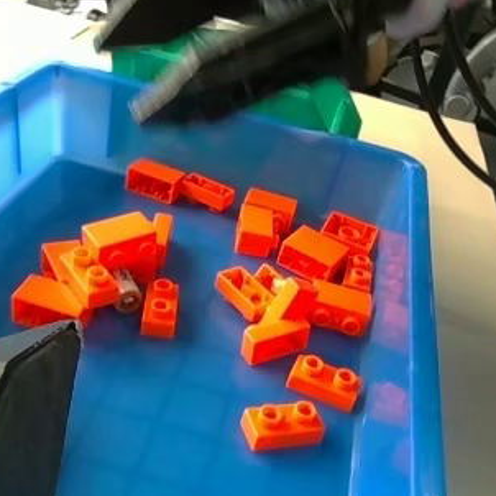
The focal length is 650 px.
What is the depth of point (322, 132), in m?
0.38
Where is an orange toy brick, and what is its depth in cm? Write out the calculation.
Pixel: (271, 427)
Edges: (244, 430), (322, 421)
Size in pixels = √((322 − 244)² + (430 − 421)²) = 79 px
True size ≈ 3.2 cm
Depth = focal length × true size / size in pixels = 650 × 3.2 / 79 = 26.3 cm
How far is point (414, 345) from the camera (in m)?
0.23
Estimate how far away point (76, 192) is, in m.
0.38
